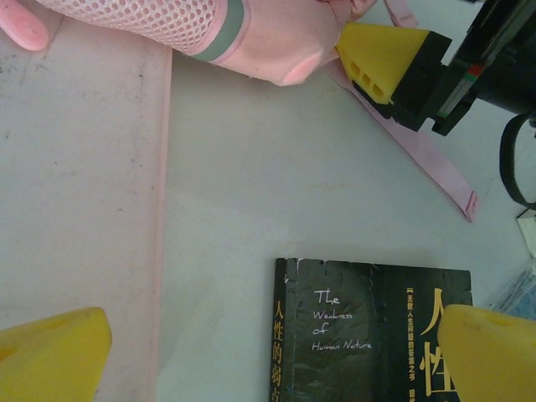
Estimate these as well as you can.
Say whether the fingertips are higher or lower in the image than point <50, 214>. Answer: lower
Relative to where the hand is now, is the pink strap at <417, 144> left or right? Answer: right
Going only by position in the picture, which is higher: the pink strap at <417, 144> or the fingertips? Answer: the pink strap at <417, 144>
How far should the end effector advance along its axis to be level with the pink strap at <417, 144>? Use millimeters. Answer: 194 mm
